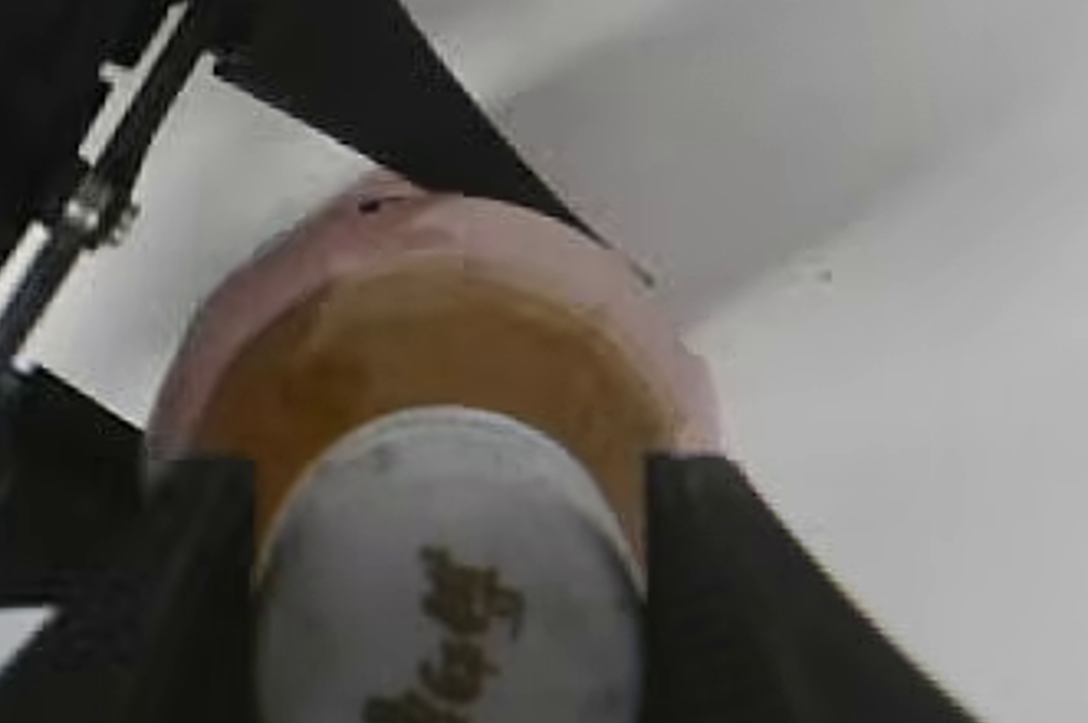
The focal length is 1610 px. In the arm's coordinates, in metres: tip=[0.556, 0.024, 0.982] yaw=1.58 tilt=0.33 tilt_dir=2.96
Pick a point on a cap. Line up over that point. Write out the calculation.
Cap: pixel (448, 642)
Where the gripper would land: (456, 580)
Gap right in the picture ≈ -0.001 m
Gap up in the picture ≈ -0.002 m
Picture right, in the arm's axes = (cos(yaw), sin(yaw)) = (cos(1.58), sin(1.58)) = (-0.009, 1.000)
Picture up, in the arm's axes = (-sin(yaw), cos(yaw)) = (-1.000, -0.009)
Move = gap right * picture right + gap up * picture up = -0.001 * (-0.009, 1.000) + (-0.002) * (-1.000, -0.009) = (0.002, -0.001) m
Goal = tip + move = (0.556, 0.024) + (0.002, -0.001) = (0.558, 0.023) m
Length of the move = sqrt(0.002^2 + (-0.001)^2) = 0.002 m
Lined up already (within 0.02 m)? 0.002 < 0.02, so yes
